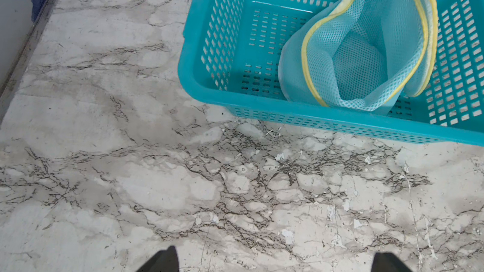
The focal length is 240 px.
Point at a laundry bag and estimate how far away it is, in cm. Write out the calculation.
Location: (359, 57)
Endpoints: (331, 5), (421, 93)
Apparent span = sqrt((421 - 331)^2 + (93 - 5)^2) = 126 px
Real span ≈ 16.9 cm
Depth = focal length * real span / apparent span = 240 * 16.9 / 126 = 32.2 cm
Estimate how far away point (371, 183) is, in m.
0.310
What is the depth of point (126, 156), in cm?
28.8
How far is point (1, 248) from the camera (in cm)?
24.5
